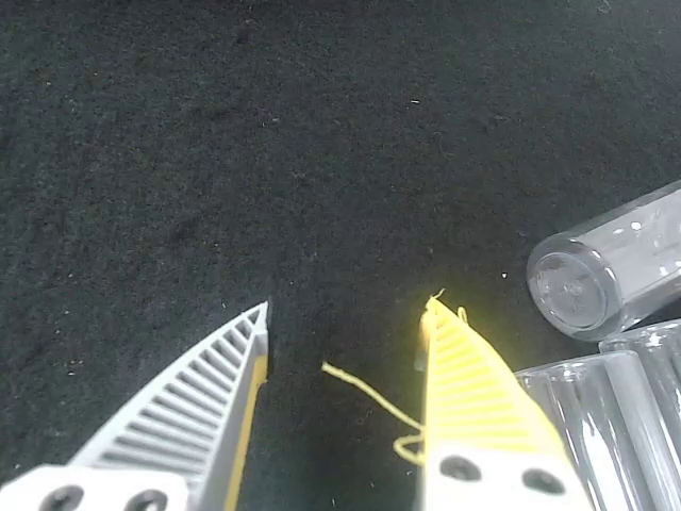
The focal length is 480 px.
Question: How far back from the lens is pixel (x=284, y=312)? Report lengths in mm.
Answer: 179

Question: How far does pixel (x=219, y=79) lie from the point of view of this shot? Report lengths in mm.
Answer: 217

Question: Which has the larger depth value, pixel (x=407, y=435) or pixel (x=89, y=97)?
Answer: pixel (x=89, y=97)

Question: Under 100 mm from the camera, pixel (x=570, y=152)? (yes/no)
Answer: No

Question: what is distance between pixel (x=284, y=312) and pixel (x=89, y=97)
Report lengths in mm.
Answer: 121

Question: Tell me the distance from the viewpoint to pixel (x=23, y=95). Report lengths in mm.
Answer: 195

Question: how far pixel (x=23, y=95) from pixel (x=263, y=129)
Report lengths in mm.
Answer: 96

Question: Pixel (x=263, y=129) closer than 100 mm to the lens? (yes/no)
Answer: No

